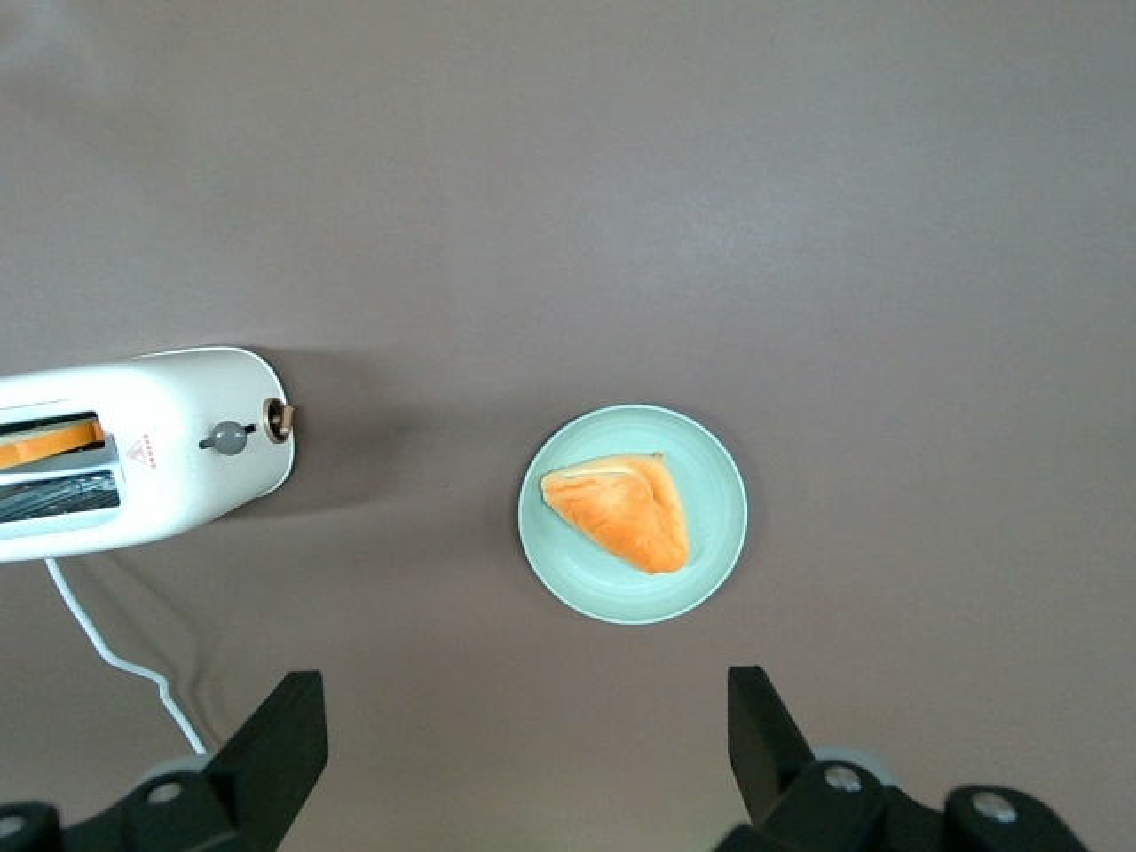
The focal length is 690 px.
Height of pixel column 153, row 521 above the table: 16 centimeters
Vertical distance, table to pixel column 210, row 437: 14 centimeters
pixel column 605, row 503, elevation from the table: 4 centimeters
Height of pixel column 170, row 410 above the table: 16 centimeters
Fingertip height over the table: 46 centimeters
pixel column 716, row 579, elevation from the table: 2 centimeters
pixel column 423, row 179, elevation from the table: 0 centimeters
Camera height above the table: 60 centimeters
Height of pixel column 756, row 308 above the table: 0 centimeters
